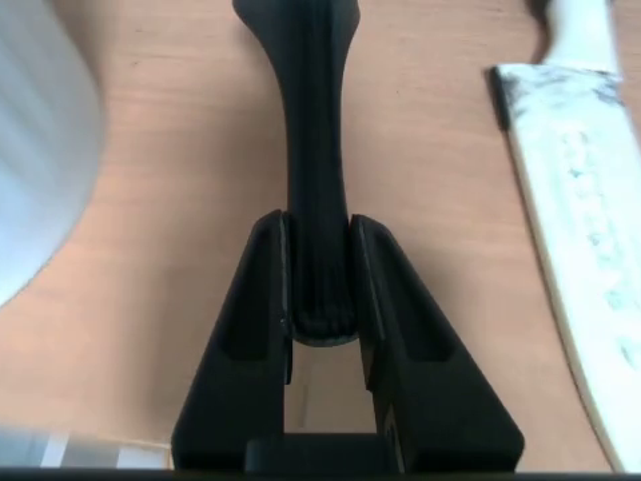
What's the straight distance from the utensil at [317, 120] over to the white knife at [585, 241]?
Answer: Roughly 12.7 cm.
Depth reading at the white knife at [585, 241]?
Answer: Roughly 19.1 cm.
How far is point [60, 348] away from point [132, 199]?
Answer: Roughly 6.8 cm.
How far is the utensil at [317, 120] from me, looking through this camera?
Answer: Roughly 14.5 cm.
